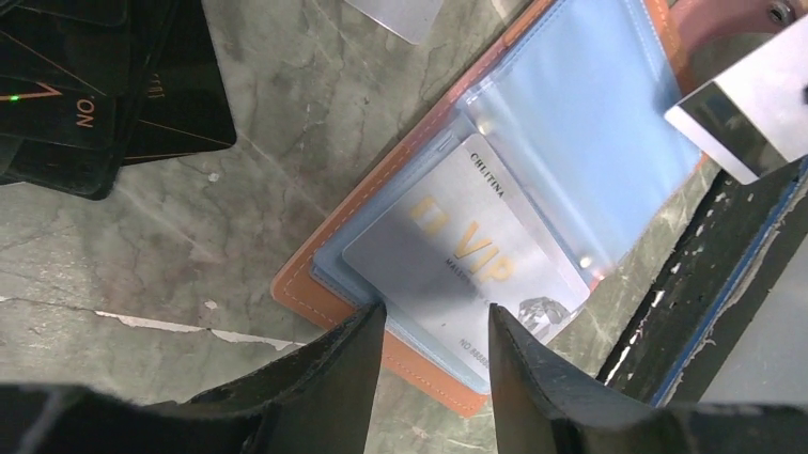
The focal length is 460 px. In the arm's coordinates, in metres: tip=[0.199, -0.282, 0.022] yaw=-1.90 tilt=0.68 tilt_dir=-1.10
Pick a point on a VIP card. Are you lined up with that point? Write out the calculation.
VIP card: at (470, 256)
Where the gripper would land, going straight down: (424, 304)
Offset right in the picture: about 0.016 m
Offset up in the picture: about 0.015 m
Picture right, in the arm's axes = (cos(yaw), sin(yaw)) = (cos(-1.90), sin(-1.90)) = (-0.323, -0.946)
Picture up, in the arm's axes = (-sin(yaw), cos(yaw)) = (0.946, -0.323)
Move = offset right * picture right + offset up * picture up = 0.016 * (-0.323, -0.946) + 0.015 * (0.946, -0.323) = (0.009, -0.020) m
New position = tip + move = (0.199, -0.282) + (0.009, -0.020) = (0.208, -0.302) m
Length of the move = sqrt(0.009^2 + (-0.020)^2) = 0.022 m
Lined up (within 0.02 m)? 0.022 >= 0.02, so no
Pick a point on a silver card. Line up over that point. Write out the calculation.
Silver card: at (759, 112)
Where the gripper would land, going straight down: (424, 304)
Offset right in the picture: about 0.126 m
Offset up in the picture: about 0.058 m
Picture right, in the arm's axes = (cos(yaw), sin(yaw)) = (cos(-1.90), sin(-1.90)) = (-0.323, -0.946)
Picture up, in the arm's axes = (-sin(yaw), cos(yaw)) = (0.946, -0.323)
Move = offset right * picture right + offset up * picture up = 0.126 * (-0.323, -0.946) + 0.058 * (0.946, -0.323) = (0.014, -0.138) m
New position = tip + move = (0.199, -0.282) + (0.014, -0.138) = (0.213, -0.420) m
Length of the move = sqrt(0.014^2 + (-0.138)^2) = 0.139 m
Already lined up (within 0.02 m)? 0.139 >= 0.02, so no
